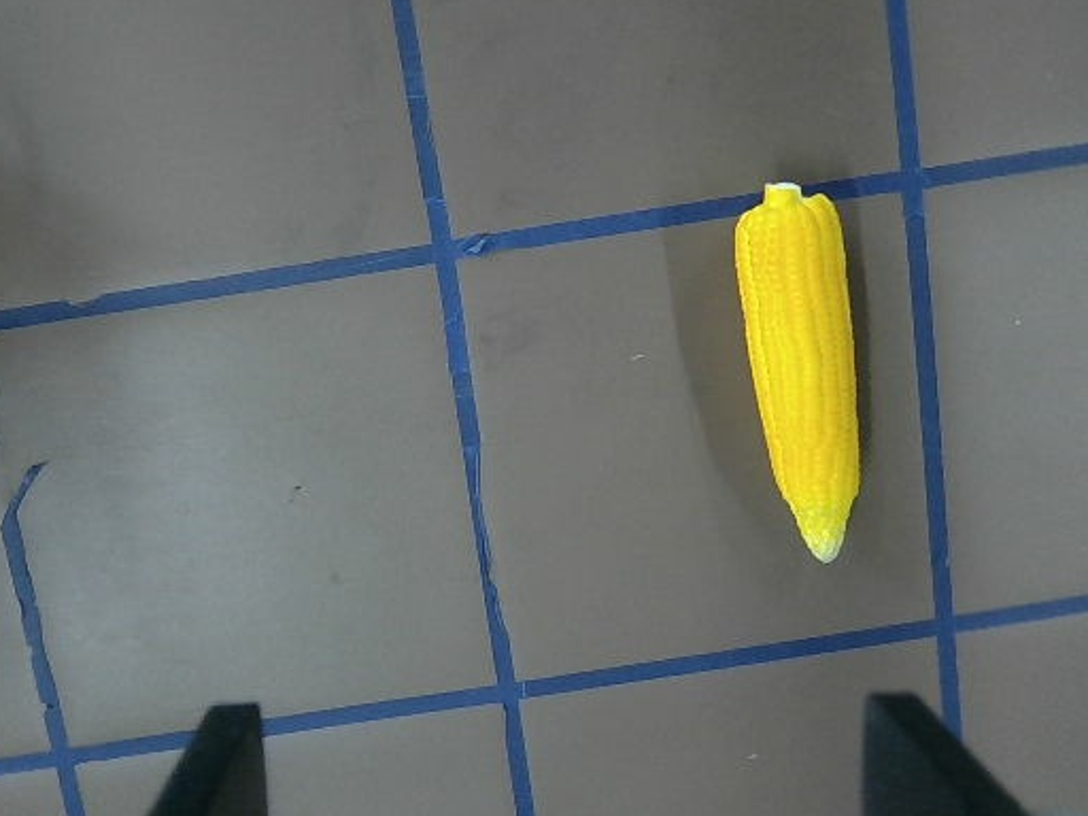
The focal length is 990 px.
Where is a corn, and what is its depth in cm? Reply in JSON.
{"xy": [789, 236], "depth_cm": 45.1}
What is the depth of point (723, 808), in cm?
54.5
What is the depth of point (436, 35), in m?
0.477
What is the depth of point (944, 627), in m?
0.530
